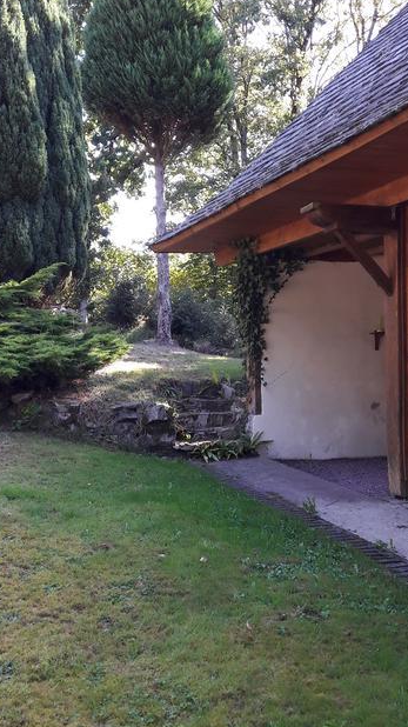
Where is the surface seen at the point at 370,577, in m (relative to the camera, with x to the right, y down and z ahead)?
(1.01, 1.29, 4.29)

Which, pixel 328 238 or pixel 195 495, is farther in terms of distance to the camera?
pixel 328 238

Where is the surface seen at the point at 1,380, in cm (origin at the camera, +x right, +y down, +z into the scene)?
(-232, 20, 830)

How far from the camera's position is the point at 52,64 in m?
11.4

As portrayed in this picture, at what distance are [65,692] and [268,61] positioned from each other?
20407mm

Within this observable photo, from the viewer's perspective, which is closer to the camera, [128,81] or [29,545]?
[29,545]

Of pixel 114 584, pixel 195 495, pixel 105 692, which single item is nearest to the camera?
pixel 105 692

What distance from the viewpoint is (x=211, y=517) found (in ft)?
18.1

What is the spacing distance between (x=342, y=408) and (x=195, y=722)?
6.83 m

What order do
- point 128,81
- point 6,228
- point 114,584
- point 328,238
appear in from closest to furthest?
point 114,584
point 328,238
point 6,228
point 128,81

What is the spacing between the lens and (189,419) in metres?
9.05

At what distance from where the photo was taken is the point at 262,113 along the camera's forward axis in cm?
2148

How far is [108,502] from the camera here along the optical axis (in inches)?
226

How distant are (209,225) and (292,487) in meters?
2.85

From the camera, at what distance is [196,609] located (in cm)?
377

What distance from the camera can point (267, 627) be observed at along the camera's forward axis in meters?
3.57

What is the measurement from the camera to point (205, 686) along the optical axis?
9.89 ft

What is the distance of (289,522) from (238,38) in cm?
1879

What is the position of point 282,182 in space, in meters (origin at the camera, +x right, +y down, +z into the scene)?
(0.62, -1.43, 5.70)

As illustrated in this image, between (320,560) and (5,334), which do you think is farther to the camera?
(5,334)

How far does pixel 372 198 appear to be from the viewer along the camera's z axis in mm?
6437

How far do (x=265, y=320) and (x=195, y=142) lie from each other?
27.5ft

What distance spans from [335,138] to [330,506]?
123 inches
